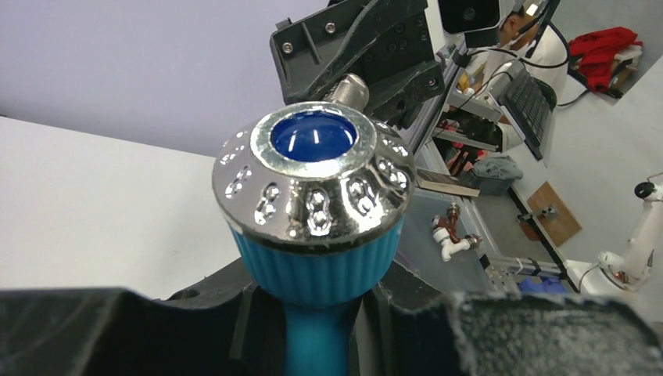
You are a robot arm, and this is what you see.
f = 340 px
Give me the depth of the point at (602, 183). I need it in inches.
Around 87.9 in.

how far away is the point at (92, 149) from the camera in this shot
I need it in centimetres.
Around 75.6 cm.

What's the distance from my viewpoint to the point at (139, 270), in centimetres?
Around 59.0 cm.

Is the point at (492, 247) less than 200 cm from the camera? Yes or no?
Yes.

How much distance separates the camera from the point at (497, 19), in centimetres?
Around 22.1 cm.

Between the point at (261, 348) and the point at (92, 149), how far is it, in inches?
Around 34.4 in.

